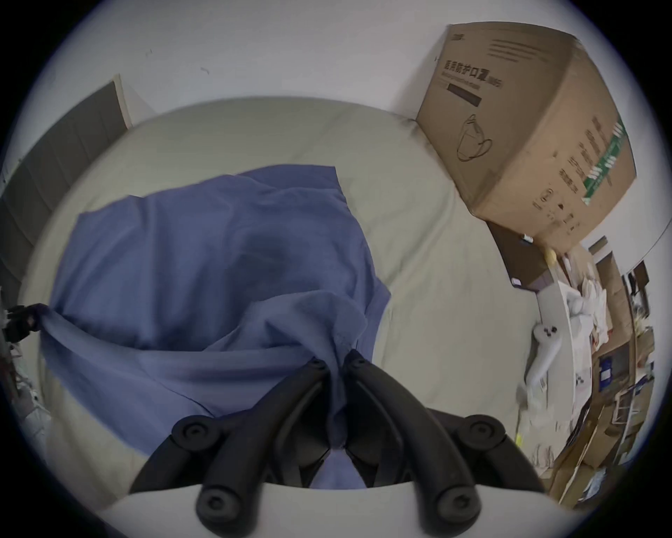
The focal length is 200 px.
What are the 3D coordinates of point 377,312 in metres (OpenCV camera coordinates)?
(0.045, 0.047, 0.206)

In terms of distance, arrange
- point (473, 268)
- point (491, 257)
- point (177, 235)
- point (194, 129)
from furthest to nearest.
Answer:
point (194, 129)
point (491, 257)
point (473, 268)
point (177, 235)

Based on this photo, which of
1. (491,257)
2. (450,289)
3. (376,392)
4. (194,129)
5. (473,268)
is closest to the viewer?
(376,392)

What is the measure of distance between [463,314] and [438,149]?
51.6 cm

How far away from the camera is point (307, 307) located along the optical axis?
0.14 meters

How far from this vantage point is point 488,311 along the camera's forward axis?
0.24 m

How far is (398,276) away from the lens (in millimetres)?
238

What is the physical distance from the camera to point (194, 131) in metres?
0.37

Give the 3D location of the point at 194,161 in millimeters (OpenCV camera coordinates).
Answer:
(-288, -218, 299)

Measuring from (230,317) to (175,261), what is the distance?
101 mm

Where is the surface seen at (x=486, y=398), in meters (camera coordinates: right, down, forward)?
(0.197, 0.169, 0.174)

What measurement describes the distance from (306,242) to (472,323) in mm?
243

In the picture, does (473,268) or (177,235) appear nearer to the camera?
(177,235)

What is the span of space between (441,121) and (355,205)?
50.9 centimetres

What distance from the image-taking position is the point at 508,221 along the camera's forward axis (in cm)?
34.3

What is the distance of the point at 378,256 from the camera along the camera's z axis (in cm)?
24.7

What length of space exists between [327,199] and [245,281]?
0.486 feet

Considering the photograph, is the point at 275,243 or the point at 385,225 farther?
the point at 385,225

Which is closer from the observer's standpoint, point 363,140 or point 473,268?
point 473,268

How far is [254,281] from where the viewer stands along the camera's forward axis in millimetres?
193

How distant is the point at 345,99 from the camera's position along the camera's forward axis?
610 mm

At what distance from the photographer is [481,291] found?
9.93 inches

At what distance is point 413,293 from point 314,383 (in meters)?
0.19
